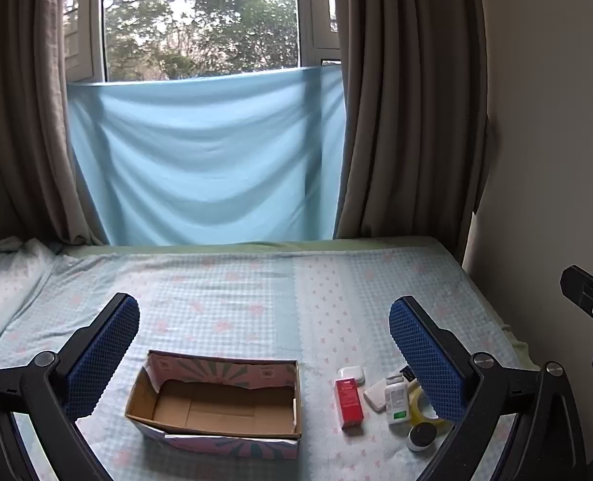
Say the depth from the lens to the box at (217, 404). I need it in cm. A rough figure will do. Approximately 55cm.
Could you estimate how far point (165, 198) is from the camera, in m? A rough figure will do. Approximately 1.21m.
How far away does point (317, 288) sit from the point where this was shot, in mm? Approximately 878mm.
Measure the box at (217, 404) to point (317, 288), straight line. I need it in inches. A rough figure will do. Approximately 18in.
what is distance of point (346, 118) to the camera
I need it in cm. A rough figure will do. Approximately 94cm.
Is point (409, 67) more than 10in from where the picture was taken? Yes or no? Yes.
